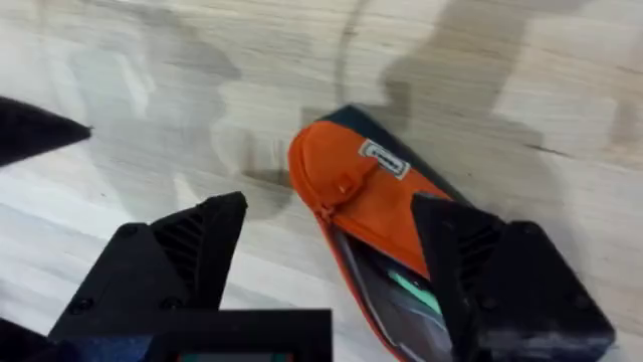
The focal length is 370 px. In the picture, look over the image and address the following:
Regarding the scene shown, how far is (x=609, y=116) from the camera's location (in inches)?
10.20

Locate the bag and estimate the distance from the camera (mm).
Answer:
[367, 205], 243 mm

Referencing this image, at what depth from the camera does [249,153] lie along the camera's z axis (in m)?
0.354

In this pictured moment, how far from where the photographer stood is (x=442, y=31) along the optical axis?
0.271m

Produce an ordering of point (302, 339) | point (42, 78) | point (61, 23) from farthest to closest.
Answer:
point (42, 78) → point (61, 23) → point (302, 339)

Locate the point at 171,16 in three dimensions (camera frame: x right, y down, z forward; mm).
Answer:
(-138, -142, 327)

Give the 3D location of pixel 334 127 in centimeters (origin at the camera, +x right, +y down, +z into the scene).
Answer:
(0.6, -3.7, 28.2)

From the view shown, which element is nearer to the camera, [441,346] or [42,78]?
[441,346]

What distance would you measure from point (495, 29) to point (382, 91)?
9.1cm

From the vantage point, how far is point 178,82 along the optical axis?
1.145ft

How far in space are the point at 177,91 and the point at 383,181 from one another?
0.732ft

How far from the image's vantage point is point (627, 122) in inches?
10.12

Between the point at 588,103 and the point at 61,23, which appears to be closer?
the point at 588,103

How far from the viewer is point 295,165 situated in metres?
0.262

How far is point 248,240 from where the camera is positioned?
0.391 meters

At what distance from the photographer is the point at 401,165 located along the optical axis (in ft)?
0.885

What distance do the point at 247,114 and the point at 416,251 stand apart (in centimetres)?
19.9

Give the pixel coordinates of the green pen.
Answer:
(417, 292)

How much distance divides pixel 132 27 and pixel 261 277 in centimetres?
27.9
